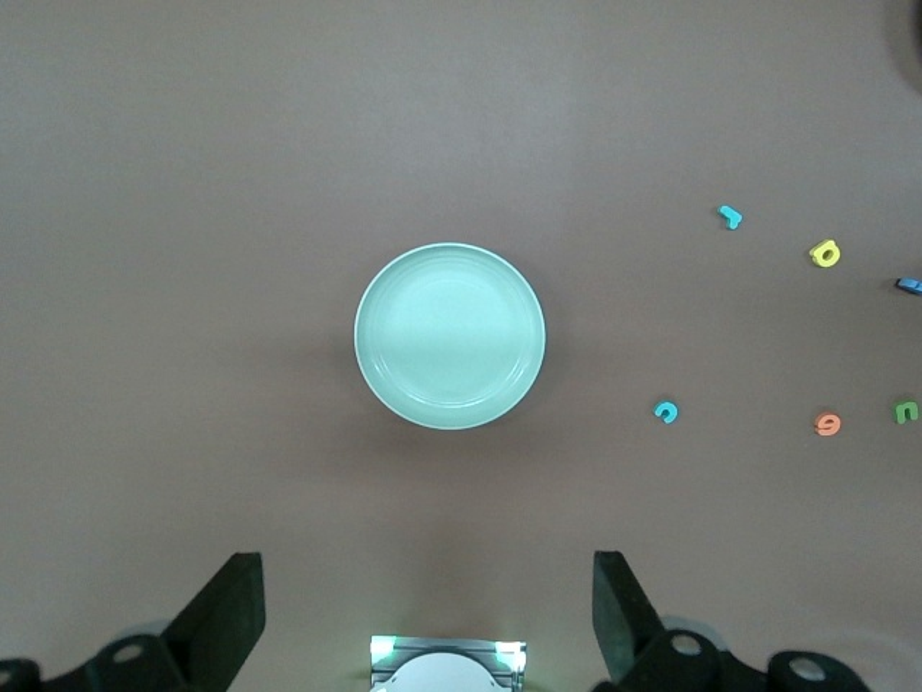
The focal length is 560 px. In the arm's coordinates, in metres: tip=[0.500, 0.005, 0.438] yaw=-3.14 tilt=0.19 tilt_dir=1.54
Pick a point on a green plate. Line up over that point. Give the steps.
Green plate: pixel (450, 336)
Going straight down, the gripper lands at: (457, 298)
Offset right in the image ≈ -0.009 m
Offset up in the image ≈ -0.041 m
Image right, in the arm's axes = (cos(yaw), sin(yaw)) = (cos(-3.14), sin(-3.14)) = (-1.000, -0.002)
Image up, in the arm's axes = (-sin(yaw), cos(yaw)) = (0.002, -1.000)
Move = offset right × image right + offset up × image up = -0.009 × (-1.000, -0.002) + (-0.041) × (0.002, -1.000) = (0.009, 0.041) m
New position = tip + move = (0.500, 0.005) + (0.009, 0.041) = (0.509, 0.046) m
Distance to move = √(0.009² + 0.041²) = 0.042 m
Lined up to begin with (within 0.02 m)? 0.042 ≥ 0.02, so no
